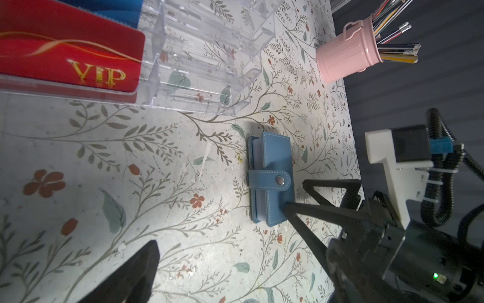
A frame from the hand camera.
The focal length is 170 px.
Q: Should a centred tool travel away from or towards the left side of the frame to grab the blue VIP card at pixel (123, 10)?
a) away from
b) towards
A: b
Q: Suppose someone nudged the red VIP card at pixel (61, 44) closer to the gripper. In the camera's view, would it shift left or right?
a) left
b) right
A: b
